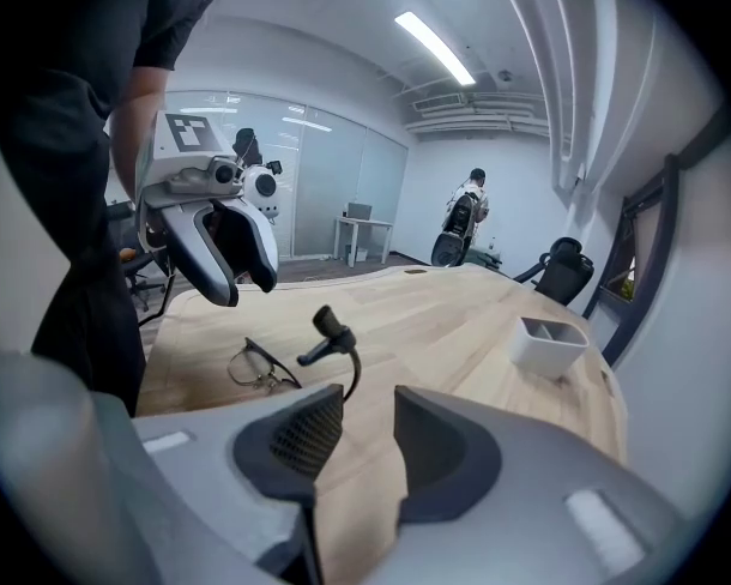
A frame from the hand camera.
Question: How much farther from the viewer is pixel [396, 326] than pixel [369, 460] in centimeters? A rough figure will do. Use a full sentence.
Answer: From the viewpoint, pixel [396, 326] is farther than pixel [369, 460] by approximately 20 centimetres.

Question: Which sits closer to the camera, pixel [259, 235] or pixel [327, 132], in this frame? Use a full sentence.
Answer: The nearer to the camera, of pixel [259, 235] and pixel [327, 132], is pixel [259, 235].

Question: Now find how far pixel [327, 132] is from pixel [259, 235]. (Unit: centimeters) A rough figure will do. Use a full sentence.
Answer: Measured in 3D, the distance from pixel [259, 235] to pixel [327, 132] is 321 centimetres.

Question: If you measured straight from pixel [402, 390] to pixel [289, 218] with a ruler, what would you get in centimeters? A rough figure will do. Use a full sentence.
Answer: distance from pixel [402, 390] to pixel [289, 218] is roughly 299 centimetres

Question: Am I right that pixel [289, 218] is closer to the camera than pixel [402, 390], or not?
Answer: Nope

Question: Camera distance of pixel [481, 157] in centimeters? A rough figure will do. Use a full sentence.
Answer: Pixel [481, 157] appears at a camera distance of 234 centimetres.

